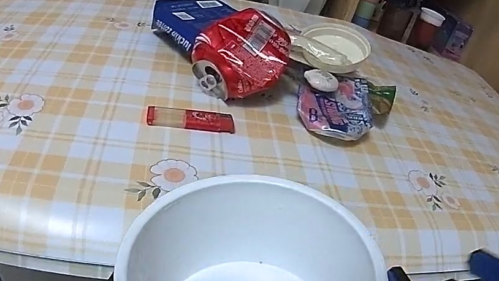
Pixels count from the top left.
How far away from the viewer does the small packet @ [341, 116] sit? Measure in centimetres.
40.1 cm
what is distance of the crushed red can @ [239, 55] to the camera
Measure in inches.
15.5 in
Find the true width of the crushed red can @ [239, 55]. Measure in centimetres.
10.9 cm
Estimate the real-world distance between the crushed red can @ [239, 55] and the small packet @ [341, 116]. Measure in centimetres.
12.9 cm
